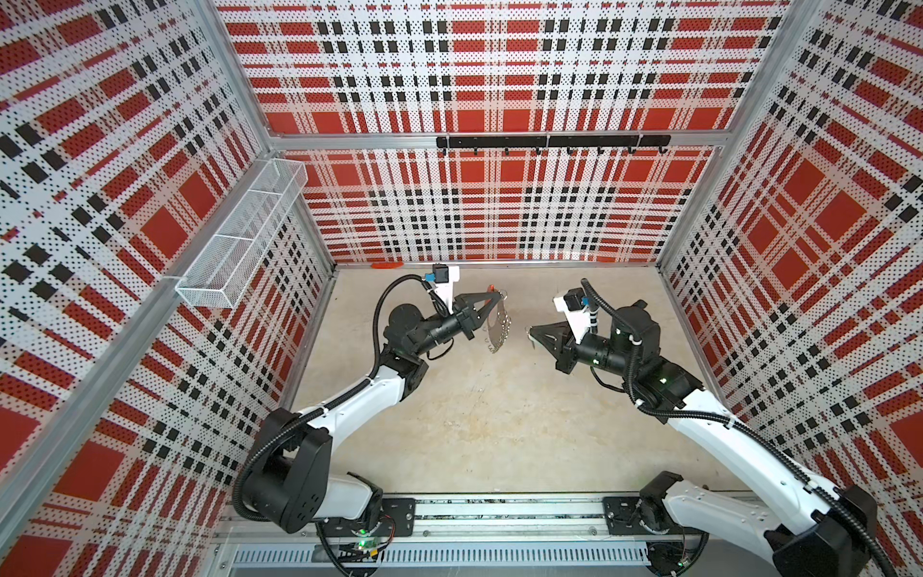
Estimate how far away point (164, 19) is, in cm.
64.7
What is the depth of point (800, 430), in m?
0.741
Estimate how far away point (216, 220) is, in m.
0.738
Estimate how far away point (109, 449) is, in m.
0.542
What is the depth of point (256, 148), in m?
0.908
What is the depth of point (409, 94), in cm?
85.2
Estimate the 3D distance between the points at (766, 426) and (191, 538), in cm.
125.4
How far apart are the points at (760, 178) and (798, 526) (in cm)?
77.1
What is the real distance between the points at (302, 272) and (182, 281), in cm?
50.7
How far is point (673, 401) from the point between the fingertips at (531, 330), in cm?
27.5
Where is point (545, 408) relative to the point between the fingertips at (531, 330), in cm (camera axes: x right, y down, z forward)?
6.4, 22.0, 20.7
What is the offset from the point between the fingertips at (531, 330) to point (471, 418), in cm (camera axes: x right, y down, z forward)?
-12.6, 24.1, 19.1
